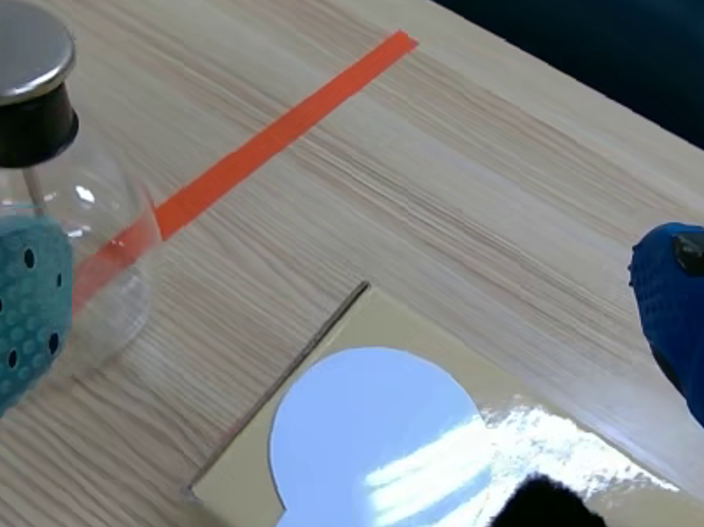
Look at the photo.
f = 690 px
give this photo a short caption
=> a clear vessel with a metal lid and a shiny beige box share a table marked with a strip of tape.
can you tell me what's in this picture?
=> it shows a table with a strip of orange-red tape, a clear container with a silver and black top, and a beige boxy item with a pale blue rounded shape on it, with textured teal and blue pieces at the sides.
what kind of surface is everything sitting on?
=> a light wood-grain tabletop
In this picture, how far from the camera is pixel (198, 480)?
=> 20 centimetres.
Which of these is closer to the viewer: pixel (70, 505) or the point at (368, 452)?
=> The point at (368, 452).
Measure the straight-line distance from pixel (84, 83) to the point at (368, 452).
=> 34 centimetres.
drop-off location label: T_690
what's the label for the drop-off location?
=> the drop-off location is labelled T_690.
